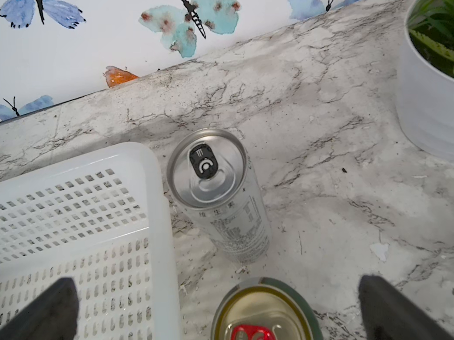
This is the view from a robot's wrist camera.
Which ways, and how much each, should the gripper shift so its fingertips land on the gold-topped dark green can? (in centimeters)
2.9 to the right, 7.5 down, 3.2 forward
